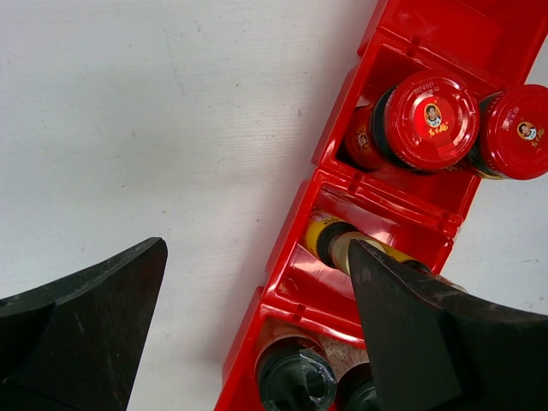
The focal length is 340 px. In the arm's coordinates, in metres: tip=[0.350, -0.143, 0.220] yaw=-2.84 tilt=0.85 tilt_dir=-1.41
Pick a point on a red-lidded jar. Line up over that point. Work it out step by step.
Red-lidded jar: pixel (510, 147)
Where the gripper would land: (233, 215)
Offset right in the picture ≈ 0.182 m
Offset up in the picture ≈ 0.054 m
Picture right, in the arm's axes = (cos(yaw), sin(yaw)) = (cos(-2.84), sin(-2.84)) = (-0.955, -0.297)
Picture up, in the arm's axes = (-sin(yaw), cos(yaw)) = (0.297, -0.955)
Move = offset right × picture right + offset up × picture up = 0.182 × (-0.955, -0.297) + 0.054 × (0.297, -0.955) = (-0.158, -0.106) m
Target = tip + move = (0.350, -0.143) + (-0.158, -0.106) = (0.192, -0.249) m
Distance to move = √((-0.158)² + (-0.106)²) = 0.190 m
Lined up to begin with (within 0.02 m)? 0.190 ≥ 0.02, so no
